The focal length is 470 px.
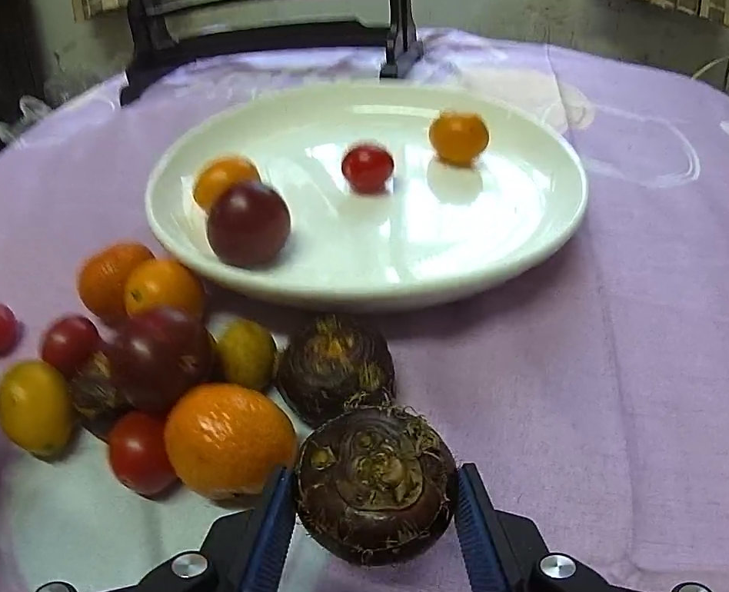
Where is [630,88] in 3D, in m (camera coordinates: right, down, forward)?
(0.286, -0.237, 0.426)

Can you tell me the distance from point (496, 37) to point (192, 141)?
94.6 cm

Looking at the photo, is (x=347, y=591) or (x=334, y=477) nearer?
(x=334, y=477)

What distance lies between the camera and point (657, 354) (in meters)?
0.186

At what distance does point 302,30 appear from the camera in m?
0.494

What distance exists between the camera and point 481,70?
0.452 meters

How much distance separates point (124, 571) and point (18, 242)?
289 mm

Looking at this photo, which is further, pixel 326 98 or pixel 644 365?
pixel 326 98

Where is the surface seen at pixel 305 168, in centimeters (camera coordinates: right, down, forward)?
(-4.0, -8.7, 31.2)

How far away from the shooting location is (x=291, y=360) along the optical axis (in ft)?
0.565

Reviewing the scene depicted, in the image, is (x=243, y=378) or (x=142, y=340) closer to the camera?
(x=142, y=340)

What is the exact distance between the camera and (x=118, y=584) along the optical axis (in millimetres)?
126

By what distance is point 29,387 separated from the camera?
157 mm

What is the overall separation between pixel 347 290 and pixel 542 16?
3.470ft

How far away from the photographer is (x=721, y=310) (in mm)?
201

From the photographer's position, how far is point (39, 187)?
361 millimetres

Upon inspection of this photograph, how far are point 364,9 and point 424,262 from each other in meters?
1.042

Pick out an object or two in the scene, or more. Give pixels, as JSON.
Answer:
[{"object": "dark brown water chestnut", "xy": [374, 496]}]
